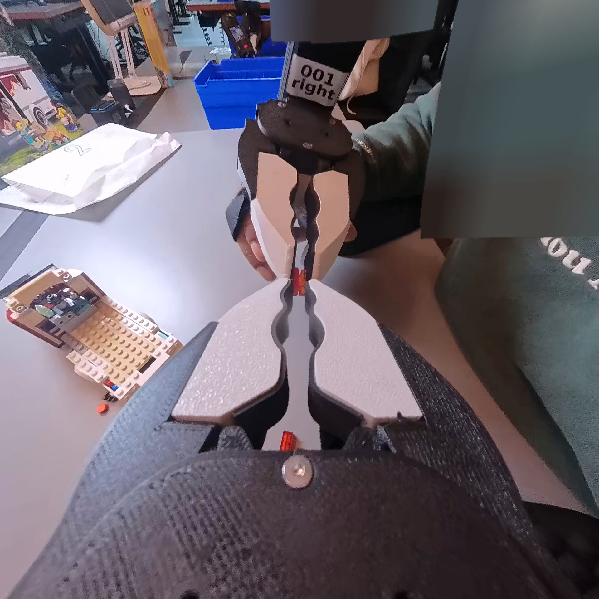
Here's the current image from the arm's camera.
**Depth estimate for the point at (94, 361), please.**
229 mm

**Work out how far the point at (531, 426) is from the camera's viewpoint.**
198 mm

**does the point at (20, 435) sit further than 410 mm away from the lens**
no

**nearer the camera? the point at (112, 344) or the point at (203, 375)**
the point at (203, 375)

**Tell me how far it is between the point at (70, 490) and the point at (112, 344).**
112 mm

